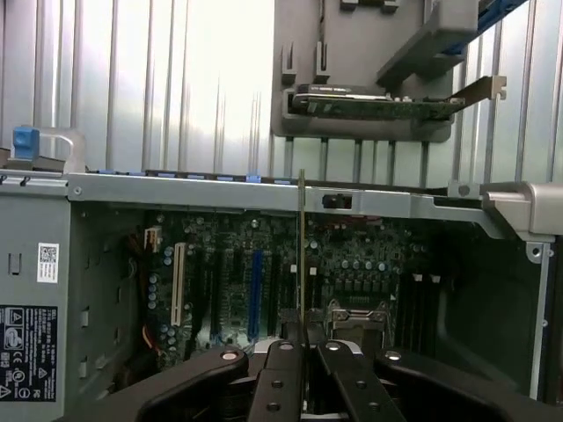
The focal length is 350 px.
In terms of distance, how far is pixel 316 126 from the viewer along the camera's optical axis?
387 mm

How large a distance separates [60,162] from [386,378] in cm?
25.7

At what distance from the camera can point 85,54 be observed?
376 millimetres

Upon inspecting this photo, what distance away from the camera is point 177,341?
375 mm

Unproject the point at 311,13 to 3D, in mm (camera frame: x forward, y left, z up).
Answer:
(381, -35, 224)

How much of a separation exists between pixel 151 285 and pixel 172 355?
0.266 feet

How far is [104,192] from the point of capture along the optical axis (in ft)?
0.716

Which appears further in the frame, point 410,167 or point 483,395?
point 410,167

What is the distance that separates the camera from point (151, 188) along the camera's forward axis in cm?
22.0

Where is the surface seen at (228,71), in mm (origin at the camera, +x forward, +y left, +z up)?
(385, 58, 161)

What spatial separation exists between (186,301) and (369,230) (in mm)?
213

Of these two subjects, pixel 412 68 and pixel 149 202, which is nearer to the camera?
pixel 149 202

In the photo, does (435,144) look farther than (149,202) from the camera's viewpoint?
Yes

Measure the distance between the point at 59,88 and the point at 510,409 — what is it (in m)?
0.457

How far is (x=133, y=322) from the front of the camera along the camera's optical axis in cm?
35.3

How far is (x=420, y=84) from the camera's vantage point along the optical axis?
39.3cm

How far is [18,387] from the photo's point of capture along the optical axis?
225 mm

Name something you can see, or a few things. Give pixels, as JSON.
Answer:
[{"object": "ram", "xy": [302, 246]}]
